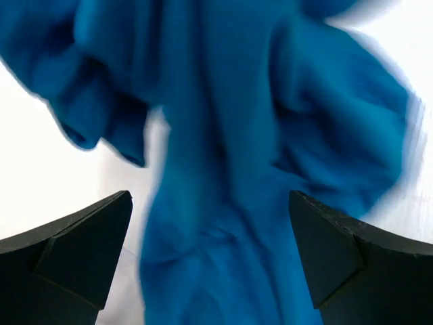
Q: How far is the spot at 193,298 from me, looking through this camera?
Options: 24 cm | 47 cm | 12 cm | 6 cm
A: 24 cm
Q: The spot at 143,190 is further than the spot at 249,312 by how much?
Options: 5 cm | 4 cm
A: 5 cm
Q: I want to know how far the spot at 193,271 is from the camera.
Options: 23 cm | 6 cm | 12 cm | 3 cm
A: 23 cm
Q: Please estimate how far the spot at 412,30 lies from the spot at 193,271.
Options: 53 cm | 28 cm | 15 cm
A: 28 cm
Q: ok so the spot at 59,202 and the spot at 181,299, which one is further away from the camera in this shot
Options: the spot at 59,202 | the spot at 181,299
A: the spot at 59,202
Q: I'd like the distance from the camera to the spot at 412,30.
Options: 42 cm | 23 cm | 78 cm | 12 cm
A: 23 cm
